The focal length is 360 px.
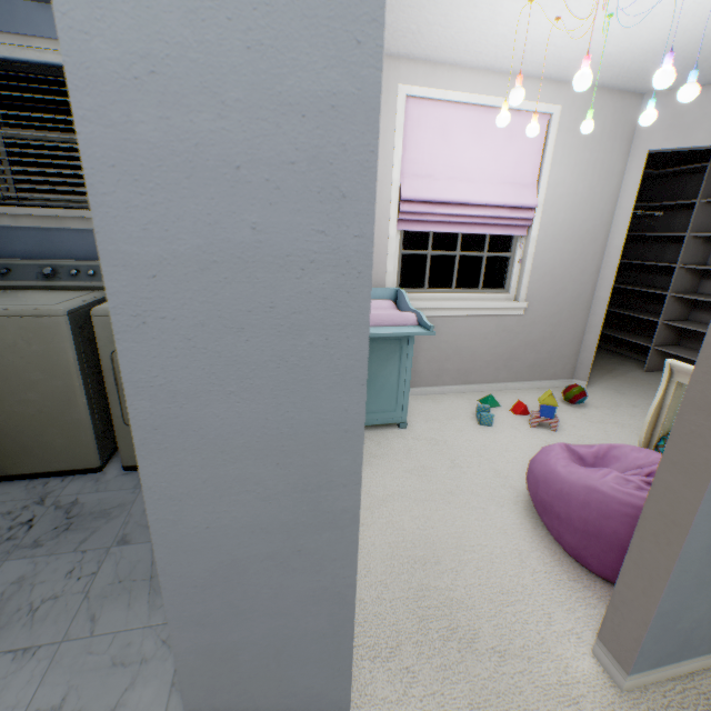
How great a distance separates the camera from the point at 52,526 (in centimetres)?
170

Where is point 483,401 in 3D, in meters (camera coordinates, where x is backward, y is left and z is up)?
(-3.12, -1.13, -0.41)

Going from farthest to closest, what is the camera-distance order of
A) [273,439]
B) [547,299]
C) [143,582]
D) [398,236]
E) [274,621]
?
[547,299]
[398,236]
[143,582]
[274,621]
[273,439]

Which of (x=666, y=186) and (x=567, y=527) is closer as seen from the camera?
(x=567, y=527)

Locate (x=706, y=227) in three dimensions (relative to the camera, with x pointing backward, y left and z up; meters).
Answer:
(-3.63, -3.58, 1.31)

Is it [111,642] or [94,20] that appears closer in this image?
[94,20]

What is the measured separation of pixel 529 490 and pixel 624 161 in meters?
2.89

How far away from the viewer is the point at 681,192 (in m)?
3.98

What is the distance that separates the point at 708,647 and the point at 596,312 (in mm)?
2769

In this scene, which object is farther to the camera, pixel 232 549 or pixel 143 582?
pixel 143 582

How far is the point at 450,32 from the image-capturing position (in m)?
2.07

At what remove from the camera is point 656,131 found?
282 centimetres

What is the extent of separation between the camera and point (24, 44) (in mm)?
1979

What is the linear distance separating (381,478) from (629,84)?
11.1 ft

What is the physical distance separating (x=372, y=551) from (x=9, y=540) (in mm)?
1646

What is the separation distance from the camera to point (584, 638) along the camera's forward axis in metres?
1.30

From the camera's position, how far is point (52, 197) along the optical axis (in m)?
2.24

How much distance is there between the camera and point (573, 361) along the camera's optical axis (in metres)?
3.51

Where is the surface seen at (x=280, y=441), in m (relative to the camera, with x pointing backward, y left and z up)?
(-0.60, 0.13, -0.15)

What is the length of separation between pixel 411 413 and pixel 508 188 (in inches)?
77.3

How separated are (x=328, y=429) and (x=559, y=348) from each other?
136 inches

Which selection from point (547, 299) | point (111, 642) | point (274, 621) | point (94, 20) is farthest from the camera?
point (547, 299)

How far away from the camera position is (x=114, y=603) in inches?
53.4
